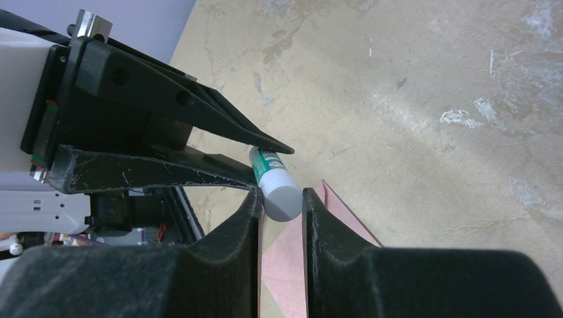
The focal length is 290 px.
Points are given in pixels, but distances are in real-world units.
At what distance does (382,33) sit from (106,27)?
0.870 feet

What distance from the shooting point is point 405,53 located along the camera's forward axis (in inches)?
11.27

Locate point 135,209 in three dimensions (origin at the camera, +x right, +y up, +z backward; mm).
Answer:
(-282, -86, -535)

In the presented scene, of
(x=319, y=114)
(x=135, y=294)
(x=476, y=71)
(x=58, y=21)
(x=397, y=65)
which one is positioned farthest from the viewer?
(x=58, y=21)

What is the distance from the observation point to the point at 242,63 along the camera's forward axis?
1.510ft

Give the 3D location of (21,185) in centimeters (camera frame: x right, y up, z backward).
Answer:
(-37.2, -3.1, -39.9)

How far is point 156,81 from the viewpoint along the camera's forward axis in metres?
0.136

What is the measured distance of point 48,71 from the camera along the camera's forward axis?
0.120 metres

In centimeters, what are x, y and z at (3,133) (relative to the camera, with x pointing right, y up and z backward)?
(-11.6, 1.2, -11.6)

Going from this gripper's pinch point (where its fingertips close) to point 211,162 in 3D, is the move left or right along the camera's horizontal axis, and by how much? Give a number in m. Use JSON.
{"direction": "left", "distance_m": 0.046}

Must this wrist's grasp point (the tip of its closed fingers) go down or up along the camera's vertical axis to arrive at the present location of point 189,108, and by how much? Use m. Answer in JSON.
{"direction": "up", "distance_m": 0.055}

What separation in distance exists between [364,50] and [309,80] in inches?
3.06

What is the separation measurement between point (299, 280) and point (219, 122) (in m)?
0.255

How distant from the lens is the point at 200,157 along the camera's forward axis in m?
0.188

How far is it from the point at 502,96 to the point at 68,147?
293mm

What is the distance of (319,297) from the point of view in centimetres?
8.6

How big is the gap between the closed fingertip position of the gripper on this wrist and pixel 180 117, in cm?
7.4

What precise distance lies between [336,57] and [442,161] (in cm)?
17.1

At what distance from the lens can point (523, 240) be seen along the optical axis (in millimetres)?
215

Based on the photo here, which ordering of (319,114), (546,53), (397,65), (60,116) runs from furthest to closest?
(319,114) > (397,65) > (546,53) > (60,116)

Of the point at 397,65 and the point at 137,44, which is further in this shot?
the point at 137,44

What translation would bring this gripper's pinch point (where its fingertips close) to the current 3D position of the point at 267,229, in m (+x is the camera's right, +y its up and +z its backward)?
(-0.024, -0.065, -0.247)

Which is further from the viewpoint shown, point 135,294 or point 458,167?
point 458,167

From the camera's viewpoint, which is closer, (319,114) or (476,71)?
(476,71)

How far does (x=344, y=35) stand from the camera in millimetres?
335

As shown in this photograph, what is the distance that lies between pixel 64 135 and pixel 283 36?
337mm

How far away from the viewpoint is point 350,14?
1.089ft
